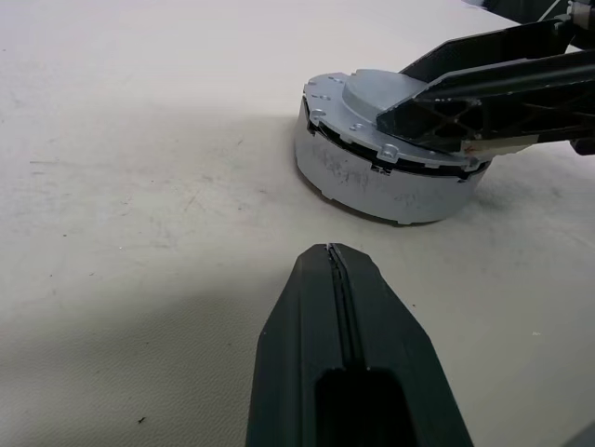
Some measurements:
How do the spot at 408,174 and the spot at 168,393 compare, which is closer to the camera?
the spot at 168,393
Let me check the distance from the spot at 581,117 to the housing at pixel 373,182. A rough figure will do.
7 cm
Report the depth value at the housing at pixel 373,182. A rough figure will do.
14 cm
distance camera the spot at 122,243
A rough figure will do.
12 cm
What's the camera's distance to the spot at 74,318? A rough figure will do.
10 cm
